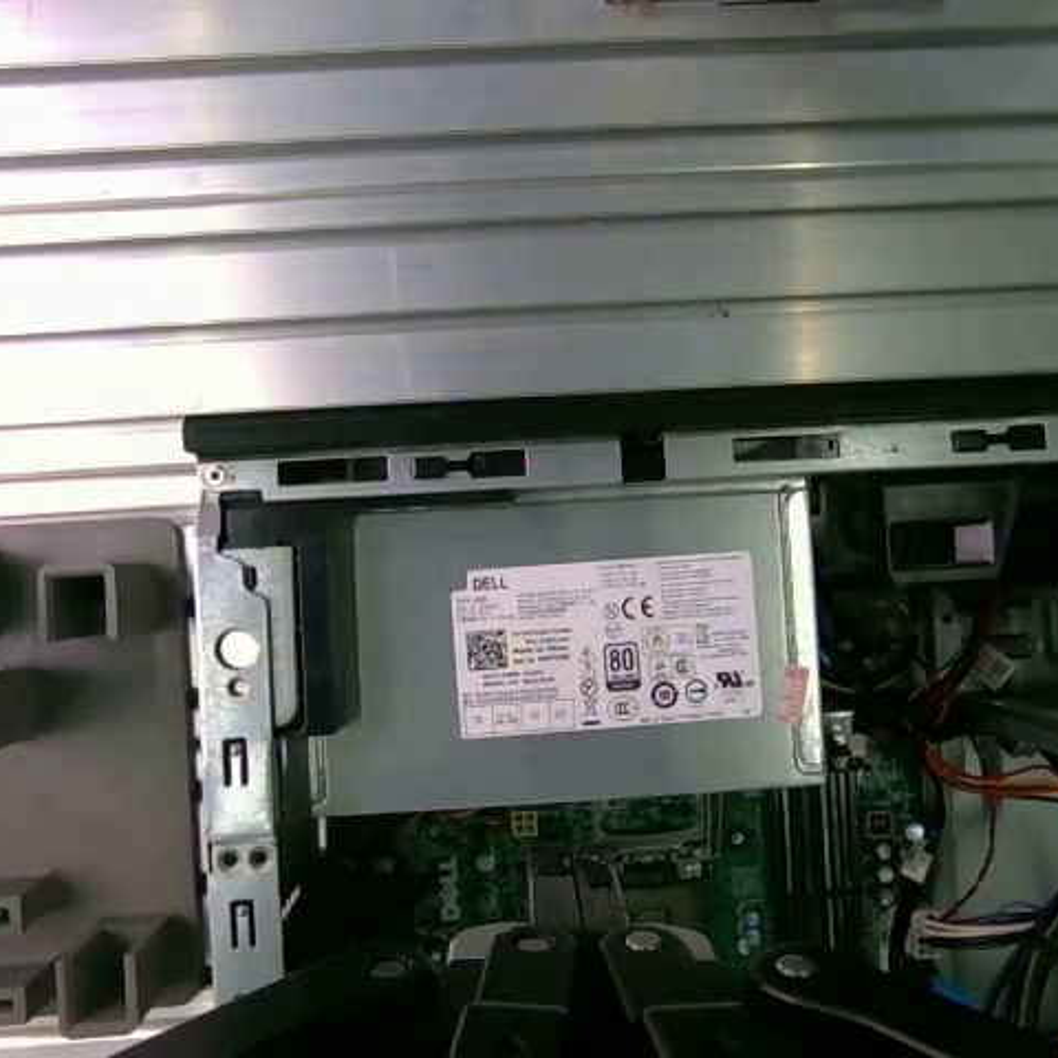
1. Let's figure out how wide the power supply @ [578, 653] is. Tell me briefly.
For the power supply @ [578, 653], the width is 75 mm.
2. How long is it, the power supply @ [578, 653]? Answer in a sentence.
The maximum extent of the power supply @ [578, 653] is roughly 116 mm.
3. Which is closer to the camera if you compare the power supply @ [578, 653] and the holder @ [16, 728]? Answer in a sentence.
Between the power supply @ [578, 653] and the holder @ [16, 728], the one more in the foreground is the power supply.
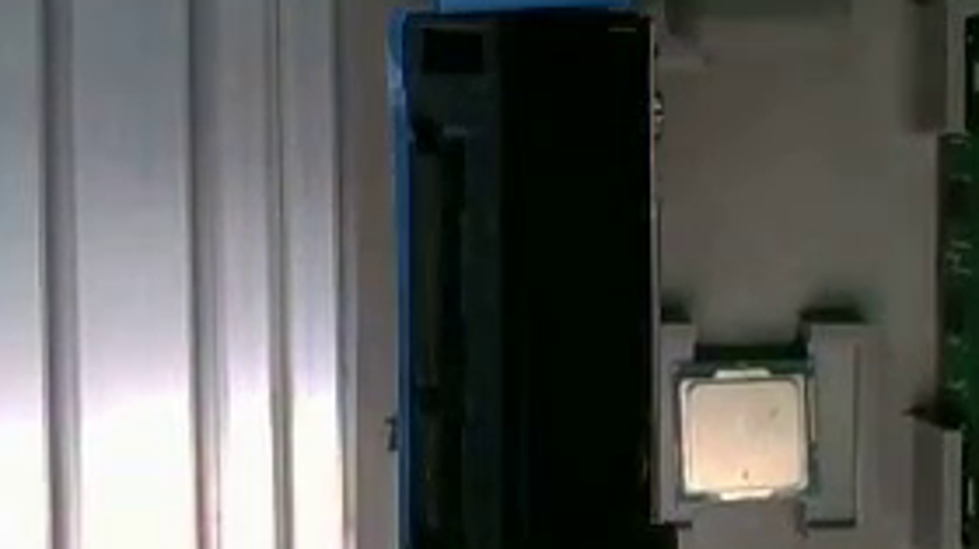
4. Let's figure out how wide the square chip @ [749, 435] is. Tell me briefly.
For the square chip @ [749, 435], the width is 33 mm.
5. Which is closer to the camera if you compare the disk @ [533, 386] and the memory stick @ [959, 281]? Answer in a sentence.
Between the disk @ [533, 386] and the memory stick @ [959, 281], the one more in the foreground is the disk.
